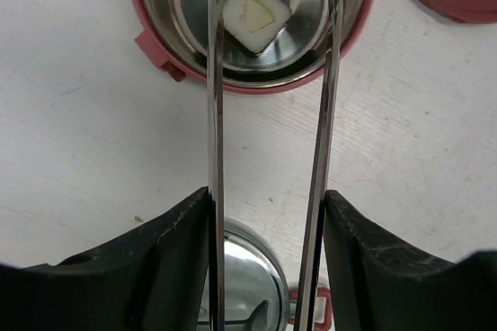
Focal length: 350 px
The distance separating the food near (256, 13) from the fingertips is 5.7 inches.
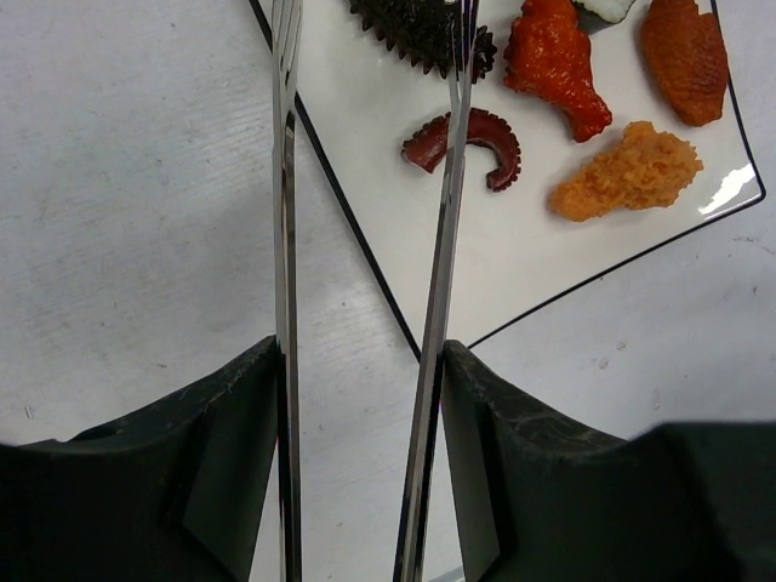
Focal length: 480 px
The distance separating the plate near (521, 257) from the fingertips is 5.5 inches.
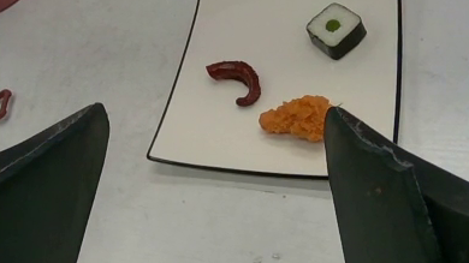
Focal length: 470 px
The distance separating the orange nugget near (300, 117) from the fingertips is 9.5 inches.
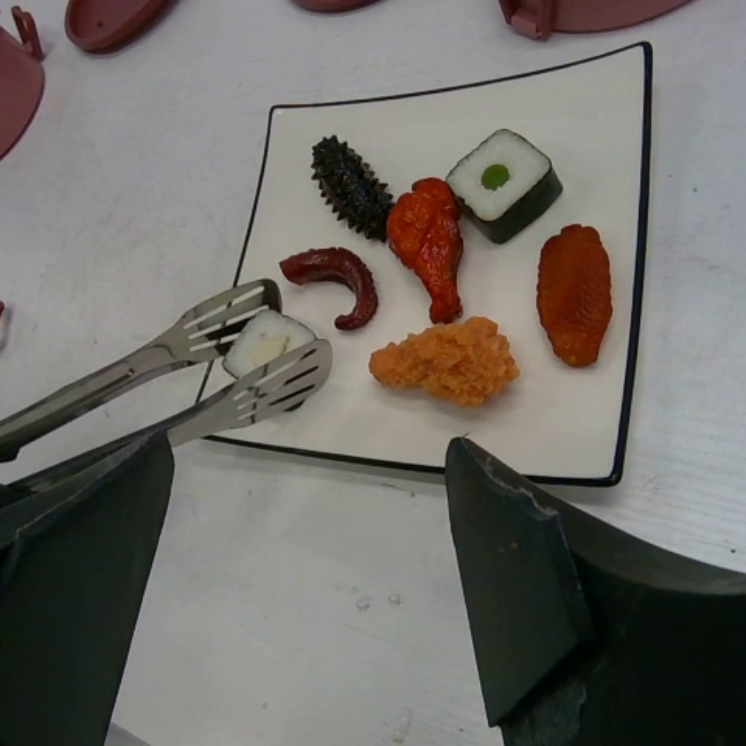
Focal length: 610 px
The distance separating the plate near (555, 426) from the fingertips is 6.0 inches.
